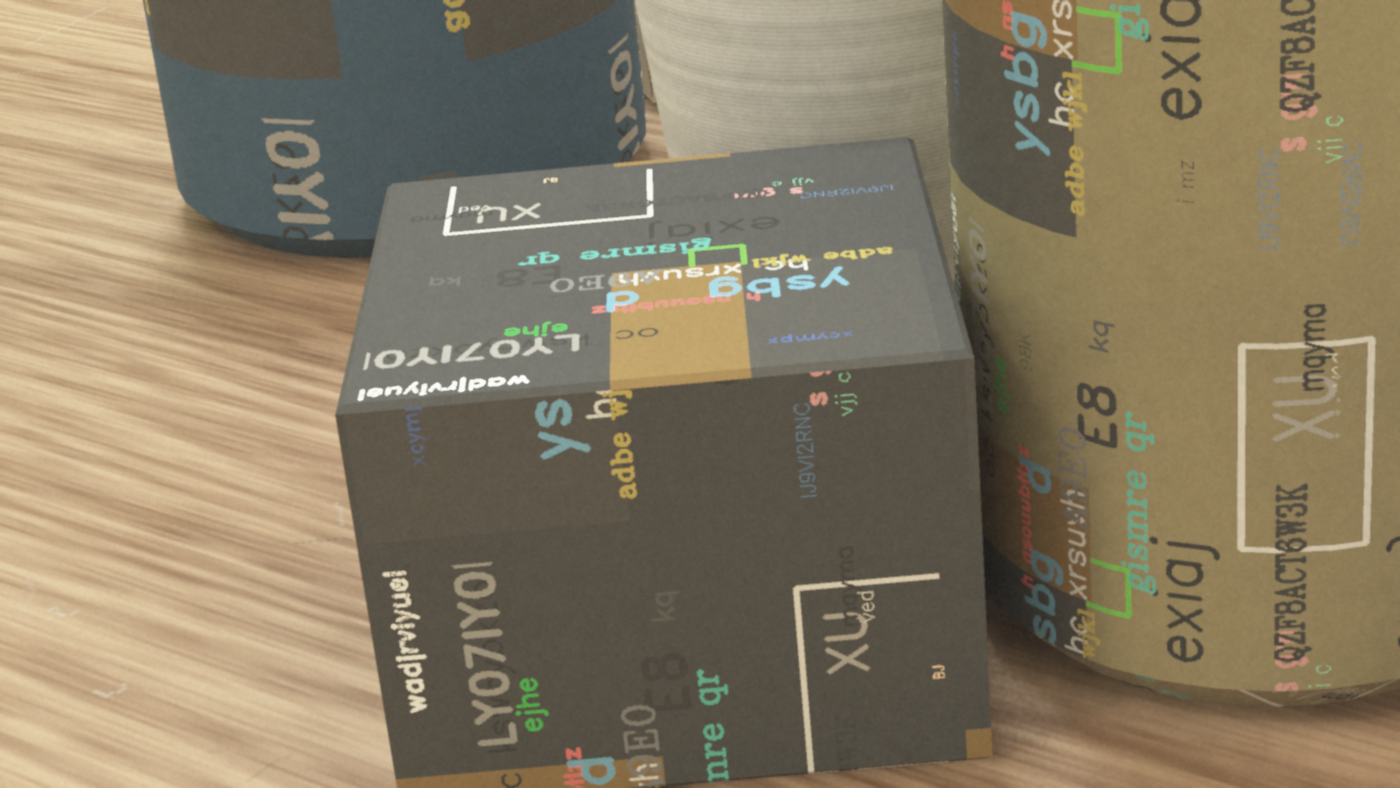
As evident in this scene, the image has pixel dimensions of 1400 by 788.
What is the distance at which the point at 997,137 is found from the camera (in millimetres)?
289

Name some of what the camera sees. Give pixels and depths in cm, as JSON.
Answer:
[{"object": "box", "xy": [668, 473], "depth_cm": 28.3}]

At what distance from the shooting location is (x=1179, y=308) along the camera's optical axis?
280mm

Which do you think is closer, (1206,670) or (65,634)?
(1206,670)

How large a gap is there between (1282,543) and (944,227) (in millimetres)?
94

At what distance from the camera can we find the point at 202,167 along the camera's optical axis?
0.456 metres

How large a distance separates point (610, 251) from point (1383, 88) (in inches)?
3.66

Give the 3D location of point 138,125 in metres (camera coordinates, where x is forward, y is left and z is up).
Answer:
(0.528, 0.113, 0.054)

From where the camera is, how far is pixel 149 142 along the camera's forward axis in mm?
518

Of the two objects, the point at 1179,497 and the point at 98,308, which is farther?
the point at 98,308

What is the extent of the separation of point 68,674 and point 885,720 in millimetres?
109

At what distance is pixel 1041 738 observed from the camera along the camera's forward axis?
304mm

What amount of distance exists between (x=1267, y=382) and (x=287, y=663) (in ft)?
0.427

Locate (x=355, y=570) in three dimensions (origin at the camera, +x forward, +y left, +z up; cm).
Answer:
(35.4, 4.7, -2.4)

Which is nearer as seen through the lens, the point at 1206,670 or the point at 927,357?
the point at 927,357

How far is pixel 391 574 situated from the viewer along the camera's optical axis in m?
0.288

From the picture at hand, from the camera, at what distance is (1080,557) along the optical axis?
0.989 feet

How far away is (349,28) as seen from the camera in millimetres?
429
